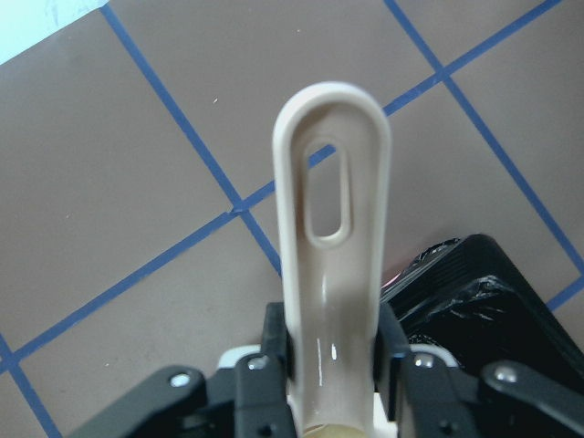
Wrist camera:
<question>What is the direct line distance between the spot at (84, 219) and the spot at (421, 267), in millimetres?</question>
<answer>294 mm or so.</answer>
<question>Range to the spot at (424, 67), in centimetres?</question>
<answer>I'd estimate 41.8 cm.</answer>
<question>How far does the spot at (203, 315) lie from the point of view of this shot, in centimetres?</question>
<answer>Close to 38.0 cm.</answer>
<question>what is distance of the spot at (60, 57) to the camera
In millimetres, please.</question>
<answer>Approximately 402 mm.</answer>
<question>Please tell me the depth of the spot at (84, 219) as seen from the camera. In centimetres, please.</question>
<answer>38.5 cm, roughly.</answer>
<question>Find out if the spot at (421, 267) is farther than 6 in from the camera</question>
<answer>yes</answer>
